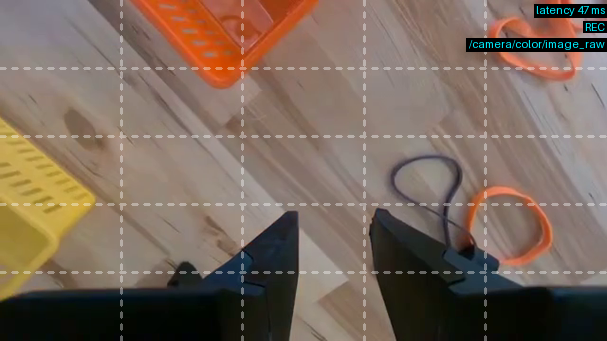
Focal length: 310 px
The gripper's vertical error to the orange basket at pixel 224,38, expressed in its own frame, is 6.5cm up.
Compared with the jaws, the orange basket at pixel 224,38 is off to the left.
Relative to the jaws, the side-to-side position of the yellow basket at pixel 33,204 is 16.1cm to the left.
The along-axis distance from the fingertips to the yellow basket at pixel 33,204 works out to 5.3cm.
